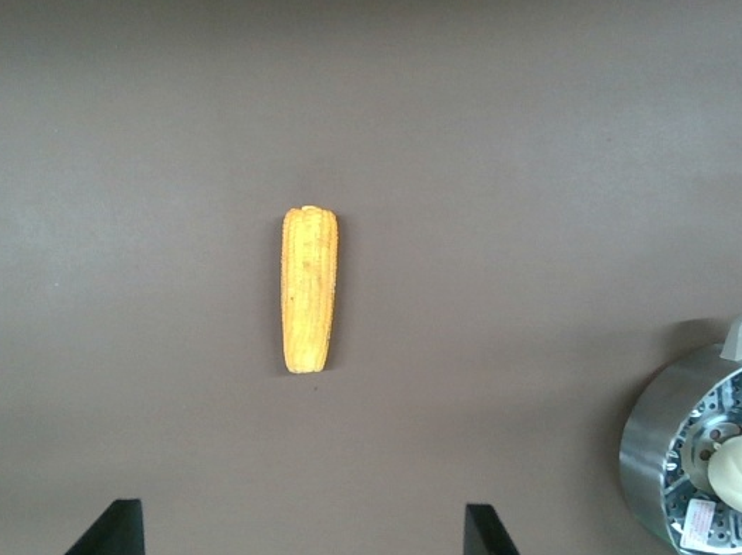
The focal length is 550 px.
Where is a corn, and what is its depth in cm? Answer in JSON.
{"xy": [311, 227], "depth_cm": 49.2}
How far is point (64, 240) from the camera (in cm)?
53.4
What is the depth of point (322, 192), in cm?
53.4
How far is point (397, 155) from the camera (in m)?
0.532
